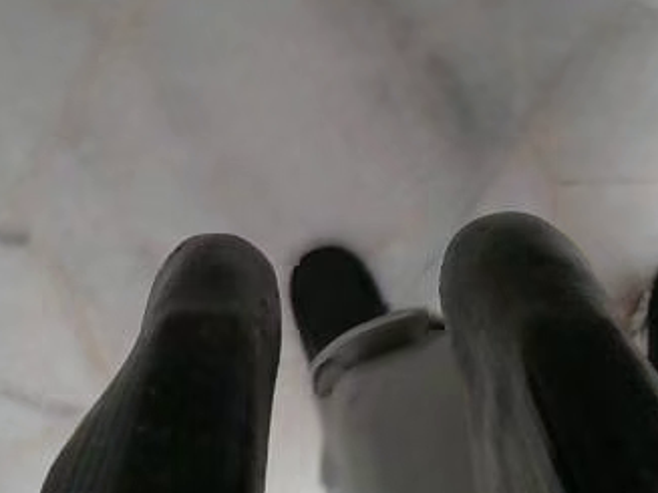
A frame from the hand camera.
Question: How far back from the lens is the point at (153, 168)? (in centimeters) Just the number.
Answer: 63.9

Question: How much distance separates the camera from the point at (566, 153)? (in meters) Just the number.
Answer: 0.635

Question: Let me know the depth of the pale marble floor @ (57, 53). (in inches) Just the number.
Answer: 25.0

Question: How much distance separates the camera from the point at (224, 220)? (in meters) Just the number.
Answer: 0.640

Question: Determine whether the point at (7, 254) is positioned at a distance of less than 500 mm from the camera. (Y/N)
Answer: N

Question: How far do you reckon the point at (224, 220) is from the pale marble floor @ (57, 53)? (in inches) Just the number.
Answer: 7.4

